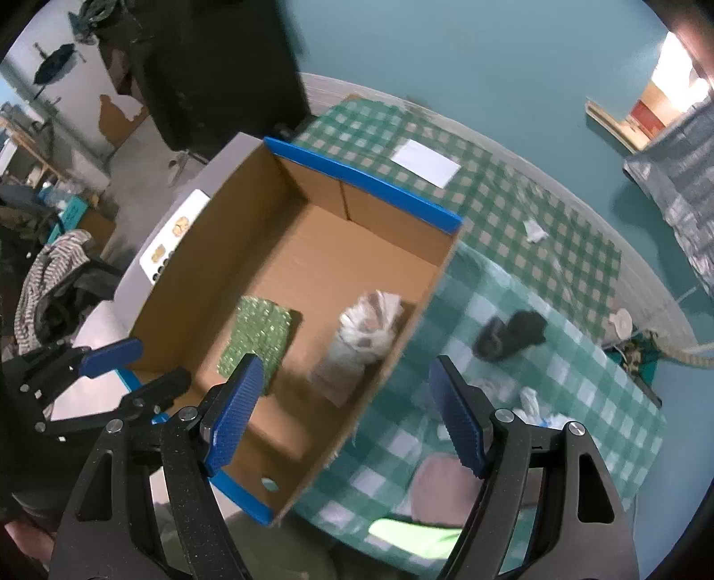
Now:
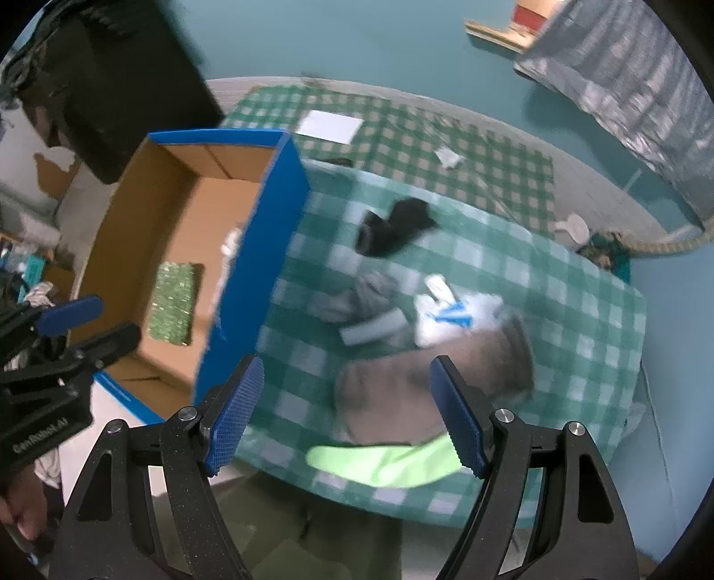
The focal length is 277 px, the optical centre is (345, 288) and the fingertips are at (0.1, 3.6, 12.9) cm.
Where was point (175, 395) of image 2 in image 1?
[254, 457]
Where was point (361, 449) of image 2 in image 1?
[421, 526]
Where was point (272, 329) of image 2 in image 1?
[370, 407]
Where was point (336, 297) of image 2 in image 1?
[440, 390]
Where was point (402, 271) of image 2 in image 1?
[504, 378]
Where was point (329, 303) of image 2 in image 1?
[432, 395]
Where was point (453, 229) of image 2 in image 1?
[553, 344]
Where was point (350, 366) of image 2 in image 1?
[437, 458]
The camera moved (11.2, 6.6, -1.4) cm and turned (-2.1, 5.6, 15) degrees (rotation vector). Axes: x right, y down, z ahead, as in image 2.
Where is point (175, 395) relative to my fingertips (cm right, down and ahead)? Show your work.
In image 1: (254, 457)
Lens distortion: too large to triangulate
Depth by eye ~ 27.2 cm
Right of the camera ~ -20.7 cm
Down from the camera ~ 12.9 cm
Offset = (right, down, depth) - fingertips = (-20.7, 12.9, 27.2) - (0.1, 3.6, 12.9) = (-20.8, 9.3, 14.3) cm
Between the fingers? no
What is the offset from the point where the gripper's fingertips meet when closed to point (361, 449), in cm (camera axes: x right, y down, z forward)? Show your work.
In image 1: (421, 526)
Lens distortion: too large to triangulate
Depth by eye ~ 23.5 cm
Right of the camera ~ 1.6 cm
Down from the camera ~ 15.5 cm
Offset = (right, down, depth) - fingertips = (1.6, 15.5, 23.5) - (0.1, 3.6, 12.9) = (1.5, 11.9, 10.6) cm
Between the fingers? no
